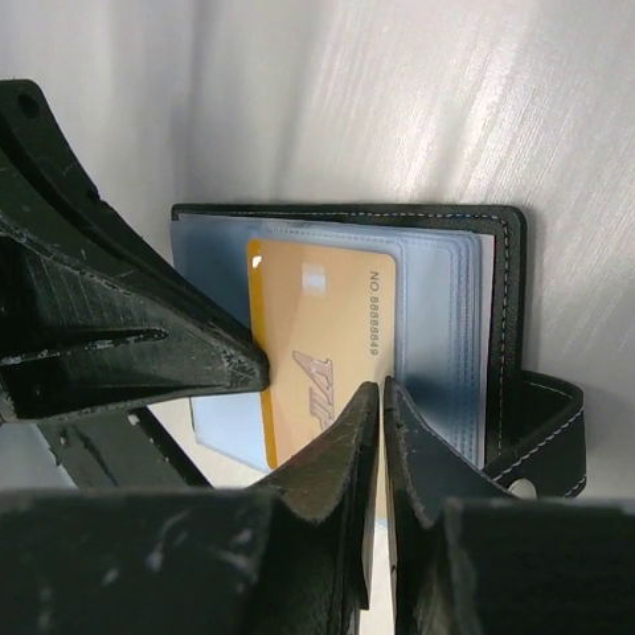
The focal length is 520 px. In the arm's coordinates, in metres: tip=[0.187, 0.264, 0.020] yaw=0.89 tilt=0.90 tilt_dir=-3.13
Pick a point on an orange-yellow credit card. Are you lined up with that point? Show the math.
Orange-yellow credit card: at (319, 331)
Spot straight below the gripper: (404, 382)
Gap right in the image ≈ -0.026 m
Gap up in the image ≈ 0.013 m
Image right, in the arm's axes = (cos(yaw), sin(yaw)) = (cos(0.89), sin(0.89)) = (0.629, 0.777)
Image up, in the arm's axes = (-sin(yaw), cos(yaw)) = (-0.777, 0.629)
Move = gap right × image right + gap up × image up = -0.026 × (0.629, 0.777) + 0.013 × (-0.777, 0.629) = (-0.026, -0.012) m
Goal = tip + move = (0.187, 0.264) + (-0.026, -0.012) = (0.161, 0.252) m
Distance to move = √((-0.026)² + (-0.012)²) = 0.029 m
Lined up (within 0.02 m)? 0.029 ≥ 0.02, so no
